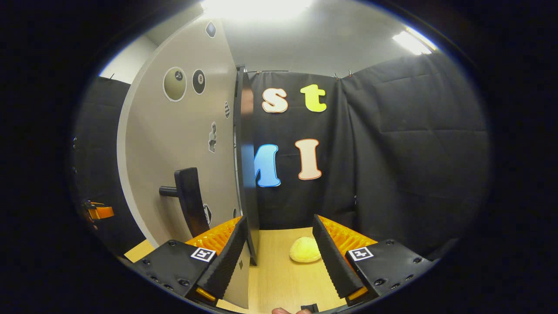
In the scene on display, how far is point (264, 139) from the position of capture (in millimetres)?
859

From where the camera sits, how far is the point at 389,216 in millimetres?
518

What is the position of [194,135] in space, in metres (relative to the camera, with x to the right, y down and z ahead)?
(-0.123, -0.036, 0.176)

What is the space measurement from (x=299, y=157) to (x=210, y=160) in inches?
27.82

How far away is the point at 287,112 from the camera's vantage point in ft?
2.954

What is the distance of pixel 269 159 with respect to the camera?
84.7cm

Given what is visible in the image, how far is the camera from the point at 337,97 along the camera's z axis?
0.955m

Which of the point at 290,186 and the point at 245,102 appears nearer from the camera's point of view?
the point at 245,102

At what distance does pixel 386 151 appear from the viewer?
613 mm

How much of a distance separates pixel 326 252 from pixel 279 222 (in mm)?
872

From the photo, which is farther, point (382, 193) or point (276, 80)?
point (276, 80)

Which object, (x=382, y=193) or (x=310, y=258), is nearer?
(x=310, y=258)

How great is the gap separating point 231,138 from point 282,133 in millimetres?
563

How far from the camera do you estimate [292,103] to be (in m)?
0.912

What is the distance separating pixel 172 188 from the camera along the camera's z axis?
0.336 ft

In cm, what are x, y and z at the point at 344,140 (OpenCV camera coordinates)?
(45.9, -13.0, 89.3)

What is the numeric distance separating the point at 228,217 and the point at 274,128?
0.703 meters

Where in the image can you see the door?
(183, 144)
